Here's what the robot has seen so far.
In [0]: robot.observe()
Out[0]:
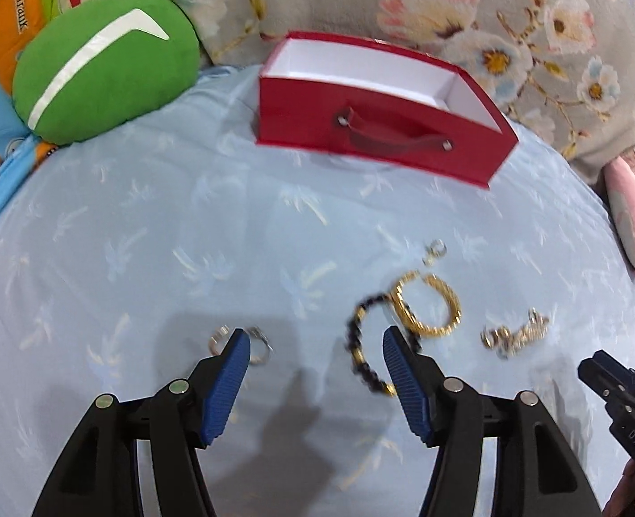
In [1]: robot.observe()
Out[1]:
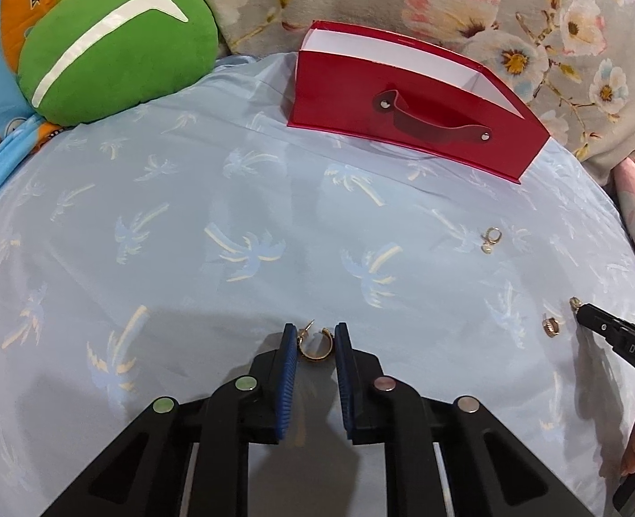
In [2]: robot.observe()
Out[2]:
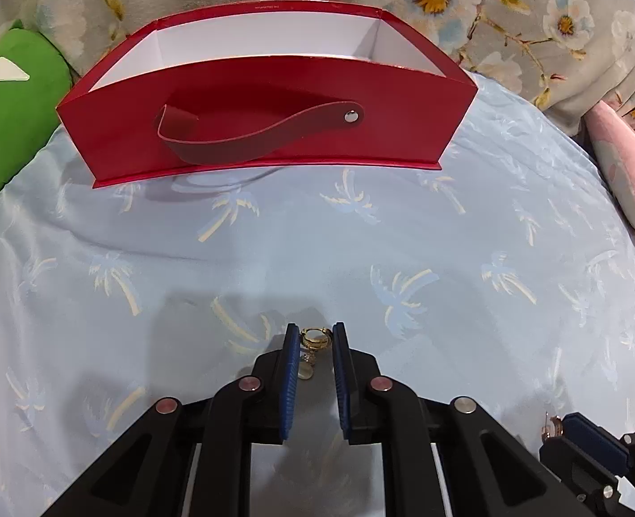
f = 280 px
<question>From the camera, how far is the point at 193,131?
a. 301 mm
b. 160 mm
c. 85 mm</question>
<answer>b. 160 mm</answer>
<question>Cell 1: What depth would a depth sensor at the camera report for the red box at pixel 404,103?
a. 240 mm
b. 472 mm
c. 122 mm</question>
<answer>a. 240 mm</answer>
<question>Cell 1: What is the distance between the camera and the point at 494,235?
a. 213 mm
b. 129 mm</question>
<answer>a. 213 mm</answer>
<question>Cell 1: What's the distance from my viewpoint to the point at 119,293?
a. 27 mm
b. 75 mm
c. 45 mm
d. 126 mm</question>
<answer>d. 126 mm</answer>
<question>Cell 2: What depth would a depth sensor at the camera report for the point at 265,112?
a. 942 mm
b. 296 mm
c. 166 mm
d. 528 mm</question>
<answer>c. 166 mm</answer>
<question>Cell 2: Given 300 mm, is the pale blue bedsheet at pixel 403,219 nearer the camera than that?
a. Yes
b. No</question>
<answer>a. Yes</answer>
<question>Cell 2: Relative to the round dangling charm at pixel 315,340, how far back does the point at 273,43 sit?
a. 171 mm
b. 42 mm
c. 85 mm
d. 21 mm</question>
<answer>a. 171 mm</answer>
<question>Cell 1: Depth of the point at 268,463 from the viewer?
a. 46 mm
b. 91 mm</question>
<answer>b. 91 mm</answer>
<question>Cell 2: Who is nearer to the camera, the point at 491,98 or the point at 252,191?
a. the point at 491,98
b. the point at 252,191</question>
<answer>b. the point at 252,191</answer>
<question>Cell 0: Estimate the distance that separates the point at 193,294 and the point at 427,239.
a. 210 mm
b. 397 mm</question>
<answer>a. 210 mm</answer>
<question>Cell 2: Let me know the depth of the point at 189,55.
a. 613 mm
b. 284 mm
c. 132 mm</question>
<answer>b. 284 mm</answer>
